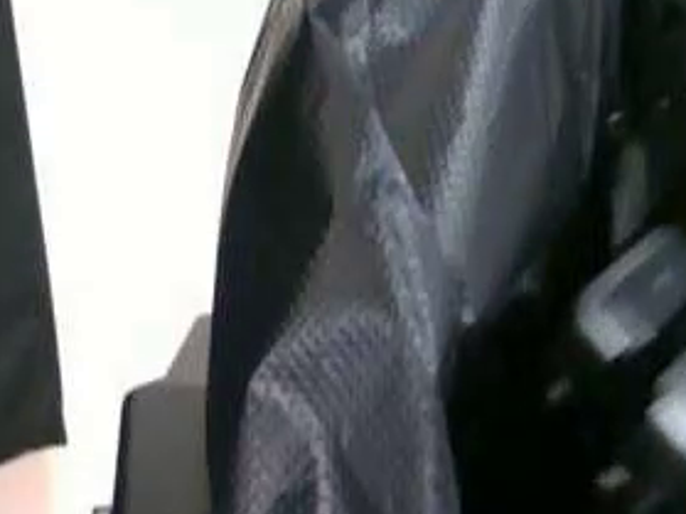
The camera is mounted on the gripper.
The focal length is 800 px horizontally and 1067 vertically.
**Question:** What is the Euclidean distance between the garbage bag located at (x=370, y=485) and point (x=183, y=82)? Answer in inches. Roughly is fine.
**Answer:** 16in.

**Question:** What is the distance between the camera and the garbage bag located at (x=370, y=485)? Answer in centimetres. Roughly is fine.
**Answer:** 8cm.

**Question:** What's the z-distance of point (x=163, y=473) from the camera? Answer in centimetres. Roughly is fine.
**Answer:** 11cm.

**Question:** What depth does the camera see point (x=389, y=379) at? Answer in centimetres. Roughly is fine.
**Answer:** 9cm.

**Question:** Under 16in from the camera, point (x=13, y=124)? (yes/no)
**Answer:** Yes.

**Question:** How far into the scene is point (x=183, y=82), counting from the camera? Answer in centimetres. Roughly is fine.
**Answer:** 46cm.

